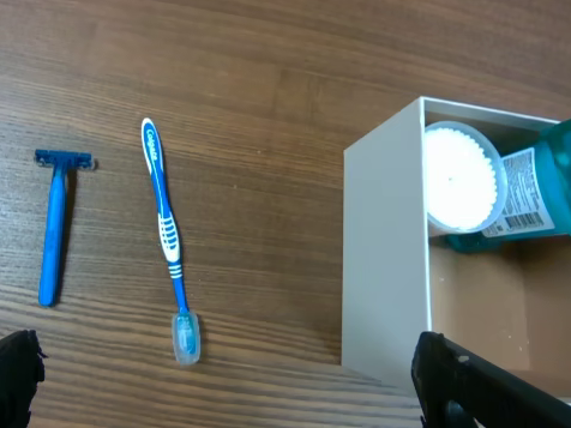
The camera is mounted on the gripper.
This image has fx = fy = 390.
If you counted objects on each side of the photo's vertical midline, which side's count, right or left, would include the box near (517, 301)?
right
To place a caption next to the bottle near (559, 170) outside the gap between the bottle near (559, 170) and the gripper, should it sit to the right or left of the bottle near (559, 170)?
right
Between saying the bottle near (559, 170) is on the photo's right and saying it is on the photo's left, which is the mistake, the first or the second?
the second
